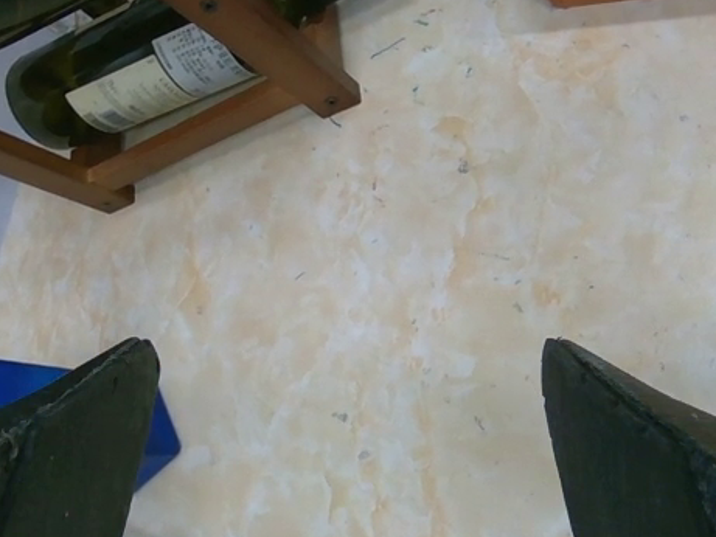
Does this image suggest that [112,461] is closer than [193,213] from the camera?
Yes

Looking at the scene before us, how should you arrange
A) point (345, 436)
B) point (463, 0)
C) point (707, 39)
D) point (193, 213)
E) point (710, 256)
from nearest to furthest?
1. point (710, 256)
2. point (707, 39)
3. point (345, 436)
4. point (463, 0)
5. point (193, 213)

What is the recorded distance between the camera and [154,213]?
0.499 meters

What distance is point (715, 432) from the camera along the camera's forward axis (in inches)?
3.66

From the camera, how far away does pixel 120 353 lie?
13.2 cm

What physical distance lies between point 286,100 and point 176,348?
18.2cm

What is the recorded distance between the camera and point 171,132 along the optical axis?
0.446 meters

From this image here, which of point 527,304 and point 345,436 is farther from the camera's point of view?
point 345,436

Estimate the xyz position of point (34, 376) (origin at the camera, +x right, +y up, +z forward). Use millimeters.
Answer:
(-181, -61, 372)

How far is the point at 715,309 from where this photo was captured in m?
0.293

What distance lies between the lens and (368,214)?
0.398 metres

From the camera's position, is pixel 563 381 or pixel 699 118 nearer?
pixel 563 381

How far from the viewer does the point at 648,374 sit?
0.986 ft

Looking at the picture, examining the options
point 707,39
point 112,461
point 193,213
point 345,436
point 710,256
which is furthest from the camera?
point 193,213

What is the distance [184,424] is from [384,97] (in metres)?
0.245

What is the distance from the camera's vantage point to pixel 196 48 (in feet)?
1.367

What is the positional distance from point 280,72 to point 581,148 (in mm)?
171

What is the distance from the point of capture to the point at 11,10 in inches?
14.25

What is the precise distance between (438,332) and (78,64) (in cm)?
30.6

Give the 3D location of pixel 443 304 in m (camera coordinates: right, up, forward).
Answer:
(0.045, -0.020, 0.360)

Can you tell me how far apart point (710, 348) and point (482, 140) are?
15.7 cm

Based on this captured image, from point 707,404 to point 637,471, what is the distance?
0.217m

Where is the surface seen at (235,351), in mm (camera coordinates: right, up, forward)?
(-78, -53, 427)
